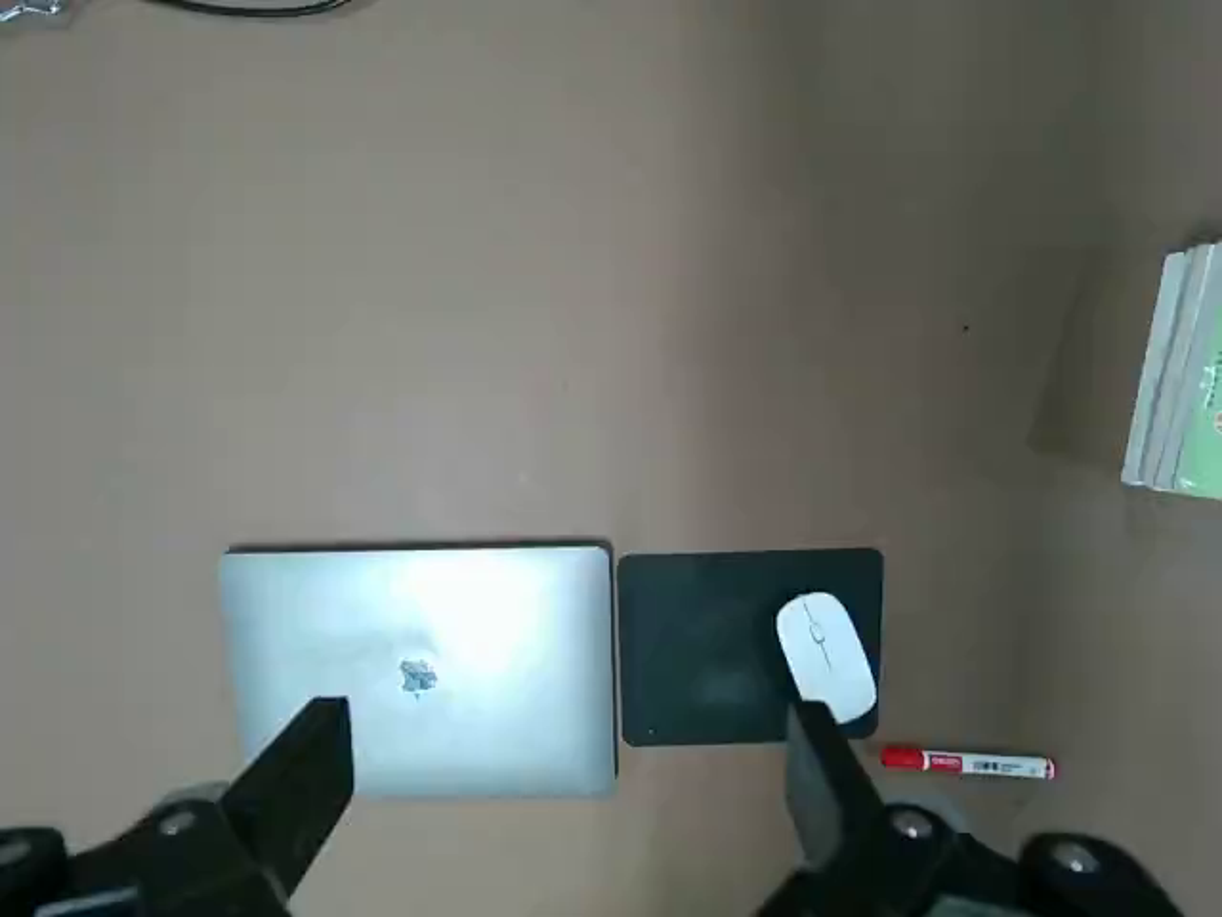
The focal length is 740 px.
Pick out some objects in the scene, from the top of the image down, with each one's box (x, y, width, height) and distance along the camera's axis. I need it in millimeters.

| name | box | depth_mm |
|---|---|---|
| green and white book | [1123, 245, 99, 254] | 522 |
| silver laptop | [220, 546, 397, 251] | 588 |
| black mouse pad | [617, 548, 267, 199] | 593 |
| white computer mouse | [777, 592, 99, 132] | 569 |
| red and white marker | [880, 745, 176, 34] | 604 |

